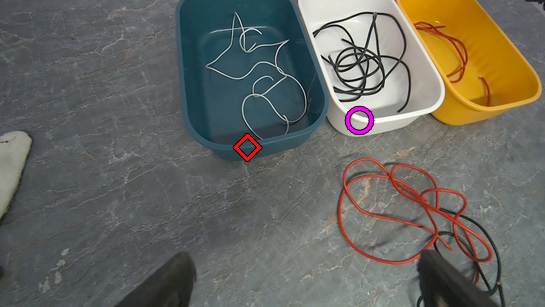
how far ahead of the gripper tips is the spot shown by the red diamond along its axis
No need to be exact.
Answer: 0.14m
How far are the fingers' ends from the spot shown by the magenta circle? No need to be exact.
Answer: 0.20m
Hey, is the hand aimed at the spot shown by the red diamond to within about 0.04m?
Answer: No
